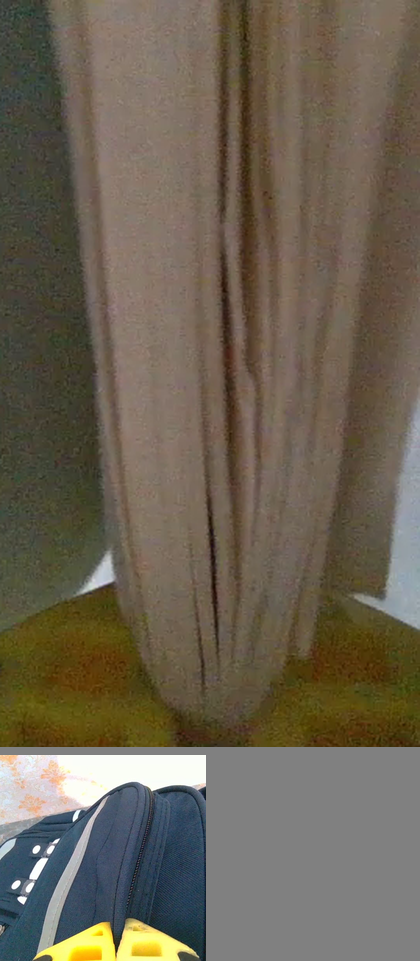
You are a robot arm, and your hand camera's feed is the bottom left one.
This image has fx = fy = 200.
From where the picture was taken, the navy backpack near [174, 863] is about 108 mm away.
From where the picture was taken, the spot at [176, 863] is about 108 mm away.
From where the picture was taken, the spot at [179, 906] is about 96 mm away.
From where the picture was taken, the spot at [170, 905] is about 98 mm away.
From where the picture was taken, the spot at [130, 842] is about 101 mm away.
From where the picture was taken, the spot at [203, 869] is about 99 mm away.
